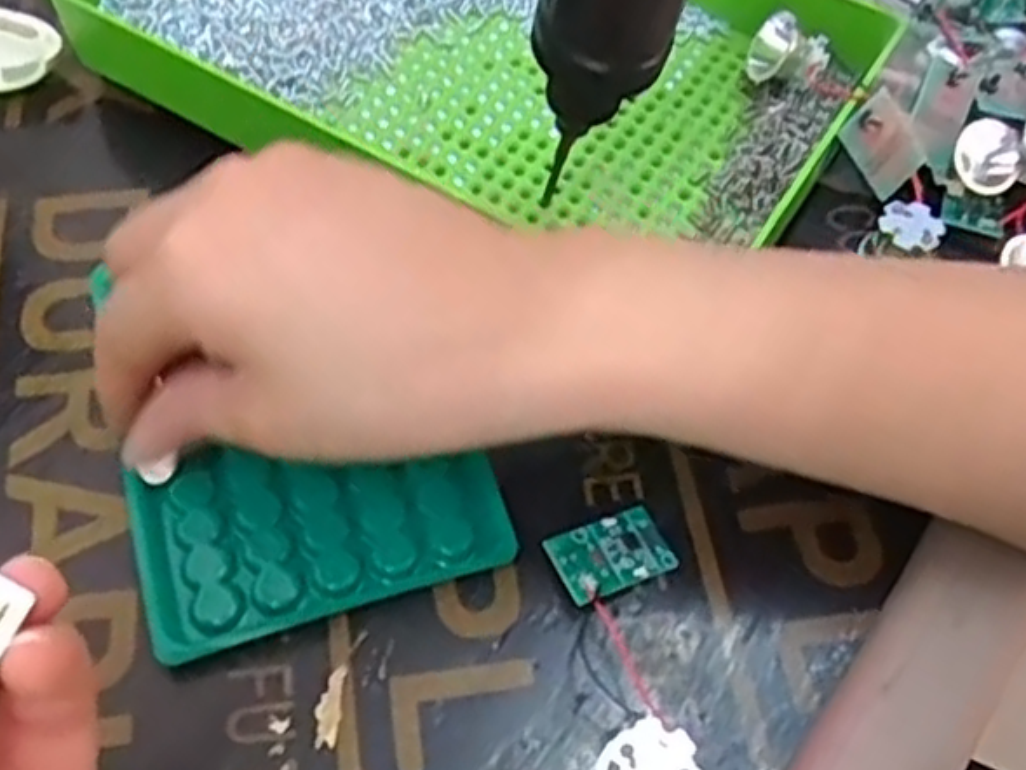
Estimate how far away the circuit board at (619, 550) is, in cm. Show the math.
Opposite edges: (557, 577), (661, 534)
Real size ≈ 3.0 cm
Apparent size = √((661 - 557)² + (577 - 534)²) = 113 px
Focal length ≈ 1090 px
Depth = focal length × real size / apparent size = 1090 × 3.0 / 113 = 28.9 cm
